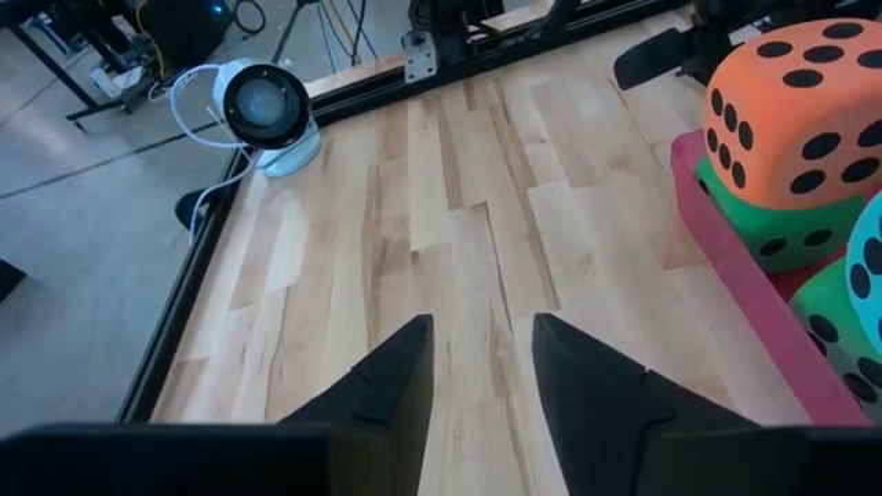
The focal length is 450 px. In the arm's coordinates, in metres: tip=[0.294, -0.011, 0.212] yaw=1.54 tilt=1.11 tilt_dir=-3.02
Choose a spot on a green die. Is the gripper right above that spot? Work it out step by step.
Green die: at (788, 236)
Spot straight below the gripper: below the image
Offset right in the image ~ 0.163 m
Offset up in the image ~ 0.132 m
Image right, in the arm's axes = (cos(yaw), sin(yaw)) = (cos(1.54), sin(1.54)) = (0.031, 1.000)
Image up, in the arm's axes = (-sin(yaw), cos(yaw)) = (-1.000, 0.031)
Move = offset right * image right + offset up * image up = 0.163 * (0.031, 1.000) + 0.132 * (-1.000, 0.031) = (-0.127, 0.167) m
New position = tip + move = (0.294, -0.011) + (-0.127, 0.167) = (0.167, 0.156) m
Length of the move = sqrt((-0.127)**2 + 0.167**2) = 0.210 m
Lined up (within 0.02 m)? 0.210 >= 0.02, so no
